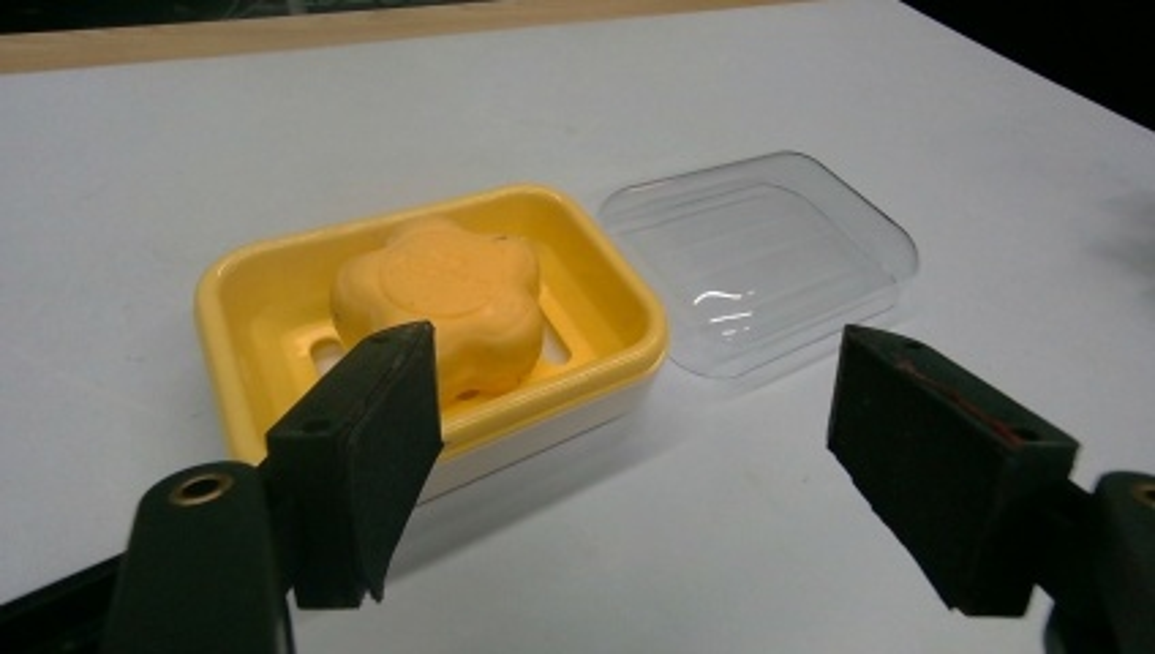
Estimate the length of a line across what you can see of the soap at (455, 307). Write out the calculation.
Real span ≈ 5.9 cm
Endpoints: (373, 251), (535, 361)
Apparent span = √((535 - 373)² + (361 - 251)²) = 196 px
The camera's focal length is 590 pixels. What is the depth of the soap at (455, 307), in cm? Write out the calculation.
Depth = focal length · real span / apparent span = 590 · 5.9 / 196 = 17.8 cm
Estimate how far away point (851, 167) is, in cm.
33.9
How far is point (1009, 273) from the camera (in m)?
0.294
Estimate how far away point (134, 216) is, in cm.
23.6
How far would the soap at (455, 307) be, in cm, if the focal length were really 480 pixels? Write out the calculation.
Depth = focal length · real span / apparent span = 480 · 5.9 / 196 = 14.4 cm
